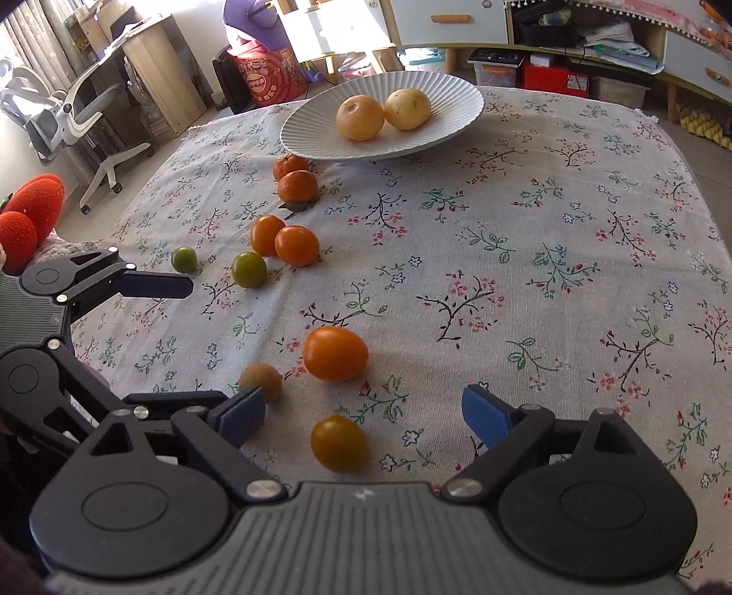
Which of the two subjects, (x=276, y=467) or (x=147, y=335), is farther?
(x=147, y=335)

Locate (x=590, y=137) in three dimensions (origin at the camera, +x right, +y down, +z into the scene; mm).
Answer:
(244, -186, 269)

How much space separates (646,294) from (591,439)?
18.2cm

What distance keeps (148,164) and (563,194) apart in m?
1.908

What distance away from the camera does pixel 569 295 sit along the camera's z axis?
0.191 m

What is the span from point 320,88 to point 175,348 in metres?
1.343

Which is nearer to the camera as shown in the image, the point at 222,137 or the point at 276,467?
the point at 276,467

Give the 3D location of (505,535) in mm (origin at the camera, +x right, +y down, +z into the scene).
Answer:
(23, 36, 43)

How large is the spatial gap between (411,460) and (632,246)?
221 millimetres

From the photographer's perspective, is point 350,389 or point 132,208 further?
point 132,208

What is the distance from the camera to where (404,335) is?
0.680 ft

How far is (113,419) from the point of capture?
71 millimetres

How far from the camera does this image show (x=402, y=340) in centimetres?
20.6

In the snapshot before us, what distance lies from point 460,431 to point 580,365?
8.1cm

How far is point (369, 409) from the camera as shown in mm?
188

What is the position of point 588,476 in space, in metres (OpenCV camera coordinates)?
(0.045, 0.033, 0.051)

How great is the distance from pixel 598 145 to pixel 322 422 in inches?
14.30

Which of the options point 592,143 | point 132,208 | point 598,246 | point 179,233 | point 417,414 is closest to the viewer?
point 417,414

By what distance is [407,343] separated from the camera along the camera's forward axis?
0.204m

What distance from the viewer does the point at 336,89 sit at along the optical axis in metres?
0.357

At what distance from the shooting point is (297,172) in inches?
11.52

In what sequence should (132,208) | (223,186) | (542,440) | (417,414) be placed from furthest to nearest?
(132,208), (223,186), (417,414), (542,440)

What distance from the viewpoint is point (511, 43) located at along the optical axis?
29.33 inches
